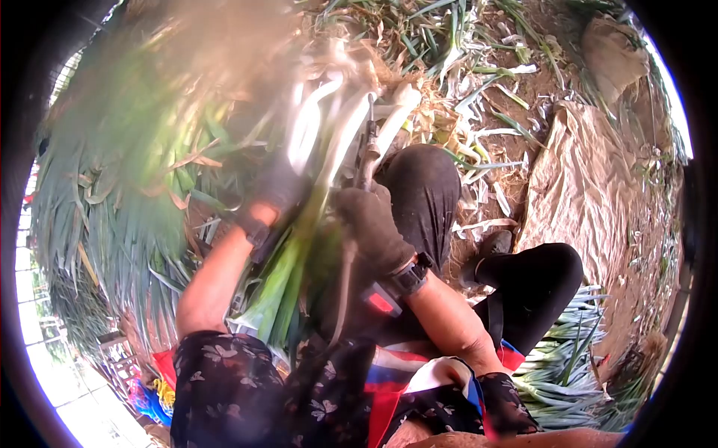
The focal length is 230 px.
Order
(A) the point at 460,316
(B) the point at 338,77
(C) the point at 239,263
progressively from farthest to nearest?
(B) the point at 338,77
(C) the point at 239,263
(A) the point at 460,316

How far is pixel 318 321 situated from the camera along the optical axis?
38.3 cm

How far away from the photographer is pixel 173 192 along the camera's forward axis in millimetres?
379

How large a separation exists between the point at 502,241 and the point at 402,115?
0.588 meters

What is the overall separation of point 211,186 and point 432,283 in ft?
1.671

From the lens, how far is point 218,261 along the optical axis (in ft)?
0.894

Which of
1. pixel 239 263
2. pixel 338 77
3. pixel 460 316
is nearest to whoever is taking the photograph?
pixel 460 316

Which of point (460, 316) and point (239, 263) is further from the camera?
point (239, 263)

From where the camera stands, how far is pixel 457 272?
71.1 centimetres

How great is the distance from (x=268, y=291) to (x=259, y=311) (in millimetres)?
37

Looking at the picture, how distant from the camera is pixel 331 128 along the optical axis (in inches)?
16.74

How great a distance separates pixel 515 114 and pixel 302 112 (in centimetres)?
84.5

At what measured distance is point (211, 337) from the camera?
0.199m

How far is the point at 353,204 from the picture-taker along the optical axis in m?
0.273

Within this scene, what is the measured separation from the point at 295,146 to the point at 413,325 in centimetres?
36.1

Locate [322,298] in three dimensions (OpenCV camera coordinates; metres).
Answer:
(-0.048, 0.146, 0.401)

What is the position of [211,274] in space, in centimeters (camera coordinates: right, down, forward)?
(-18.3, 7.5, 25.9)

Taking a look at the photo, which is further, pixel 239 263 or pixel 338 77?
pixel 338 77

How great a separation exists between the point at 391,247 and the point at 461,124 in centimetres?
67.2

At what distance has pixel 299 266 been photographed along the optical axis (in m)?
0.370

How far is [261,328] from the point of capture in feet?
1.062

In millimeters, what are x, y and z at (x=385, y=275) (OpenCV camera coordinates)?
(47, 73, 285)

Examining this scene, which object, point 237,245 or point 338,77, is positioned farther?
point 338,77
